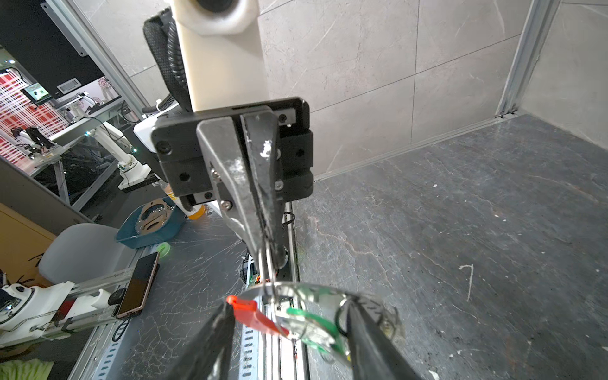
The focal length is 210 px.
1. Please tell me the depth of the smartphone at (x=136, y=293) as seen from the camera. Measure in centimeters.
58.2
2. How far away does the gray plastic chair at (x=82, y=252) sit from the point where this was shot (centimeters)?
85.9
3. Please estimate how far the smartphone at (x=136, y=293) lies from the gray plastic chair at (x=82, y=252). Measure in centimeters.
50.5
